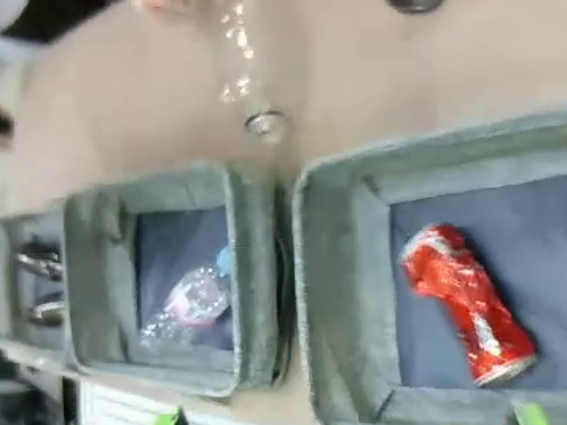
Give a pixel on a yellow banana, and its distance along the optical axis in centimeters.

This photo doesn't show any yellow banana.

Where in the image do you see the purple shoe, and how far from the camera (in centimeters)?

I can't spot any purple shoe.

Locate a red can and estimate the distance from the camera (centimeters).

(469,304), 40.5 centimetres

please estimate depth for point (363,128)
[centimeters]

53.1 centimetres

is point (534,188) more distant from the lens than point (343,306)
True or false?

False

